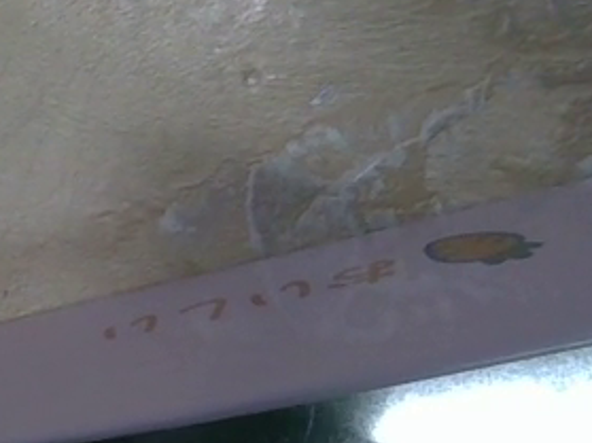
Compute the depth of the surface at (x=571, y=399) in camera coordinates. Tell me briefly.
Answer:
Depth: 0.14 m.
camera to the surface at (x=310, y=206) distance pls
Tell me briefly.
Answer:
About 0.14 m.
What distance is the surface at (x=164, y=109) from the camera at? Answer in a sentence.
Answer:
The surface at (x=164, y=109) sits about 0.14 m away.
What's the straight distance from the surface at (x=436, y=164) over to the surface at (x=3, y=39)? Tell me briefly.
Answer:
roughly 0.07 m
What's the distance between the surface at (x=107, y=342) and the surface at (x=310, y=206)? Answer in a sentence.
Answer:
My estimate is 0.04 m.
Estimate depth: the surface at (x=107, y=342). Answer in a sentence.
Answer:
It's about 0.12 m away.
